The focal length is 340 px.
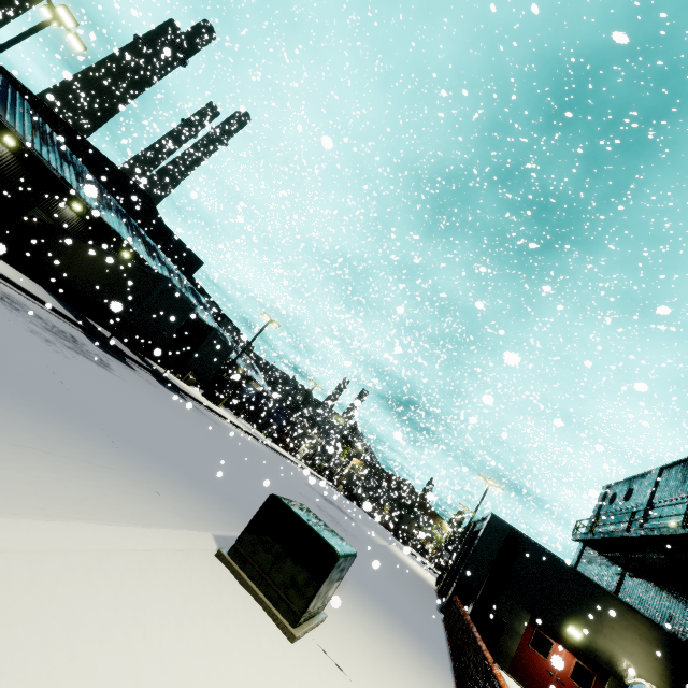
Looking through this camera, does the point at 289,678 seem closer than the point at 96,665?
No

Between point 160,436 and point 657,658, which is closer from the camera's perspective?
point 160,436

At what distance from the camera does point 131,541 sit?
3.59 meters

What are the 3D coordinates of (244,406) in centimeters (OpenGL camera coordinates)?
(-1708, -1080, -5909)

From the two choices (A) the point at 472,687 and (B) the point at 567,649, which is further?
(B) the point at 567,649

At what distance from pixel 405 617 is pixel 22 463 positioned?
32.6 ft

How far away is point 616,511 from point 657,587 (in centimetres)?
1016

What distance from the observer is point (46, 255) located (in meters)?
20.9

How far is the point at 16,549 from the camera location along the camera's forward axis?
2.53 m

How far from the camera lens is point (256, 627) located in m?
3.85

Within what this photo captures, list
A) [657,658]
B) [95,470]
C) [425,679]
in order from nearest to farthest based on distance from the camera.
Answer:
[95,470], [425,679], [657,658]

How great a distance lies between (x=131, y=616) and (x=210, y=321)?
34.2 metres

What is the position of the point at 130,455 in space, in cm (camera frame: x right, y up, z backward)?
(-420, -219, -677)

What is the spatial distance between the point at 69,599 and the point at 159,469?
5170 millimetres

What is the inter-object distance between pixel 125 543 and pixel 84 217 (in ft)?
104

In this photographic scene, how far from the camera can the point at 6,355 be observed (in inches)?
272

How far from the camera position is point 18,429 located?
4.68 m

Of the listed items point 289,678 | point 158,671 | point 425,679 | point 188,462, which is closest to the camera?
point 158,671

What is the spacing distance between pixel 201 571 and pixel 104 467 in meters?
2.65

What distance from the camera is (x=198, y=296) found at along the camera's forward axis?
36.5m

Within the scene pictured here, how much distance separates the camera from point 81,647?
2217 mm

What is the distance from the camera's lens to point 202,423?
59.8ft

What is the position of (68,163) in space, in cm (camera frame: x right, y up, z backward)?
(-1775, 1159, -2214)
